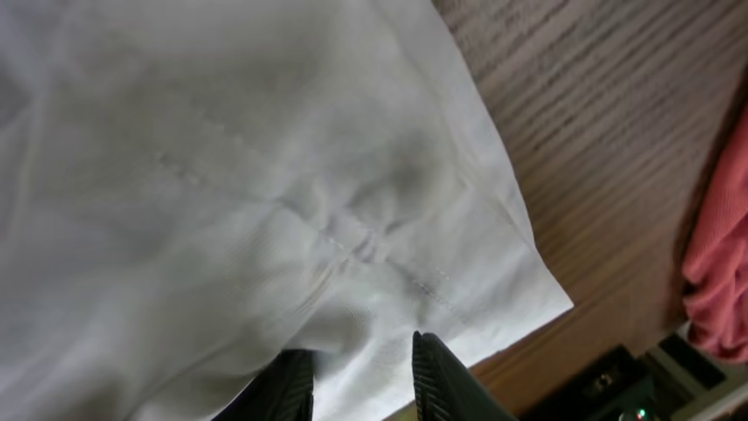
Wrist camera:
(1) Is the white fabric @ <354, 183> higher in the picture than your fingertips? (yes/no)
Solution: yes
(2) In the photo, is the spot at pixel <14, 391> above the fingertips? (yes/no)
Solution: no
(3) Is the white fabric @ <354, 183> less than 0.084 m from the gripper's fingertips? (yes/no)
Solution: yes
